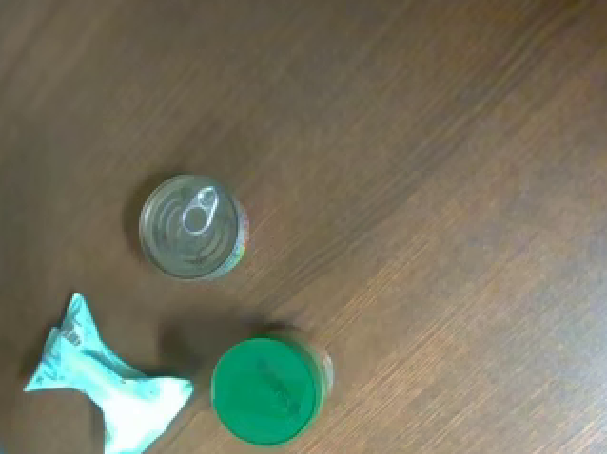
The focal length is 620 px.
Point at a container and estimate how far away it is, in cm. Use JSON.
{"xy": [193, 215], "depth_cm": 44.2}
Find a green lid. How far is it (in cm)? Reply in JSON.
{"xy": [265, 377], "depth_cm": 37.2}
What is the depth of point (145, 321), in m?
0.487
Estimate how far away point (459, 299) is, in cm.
41.9
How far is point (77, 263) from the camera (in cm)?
50.5
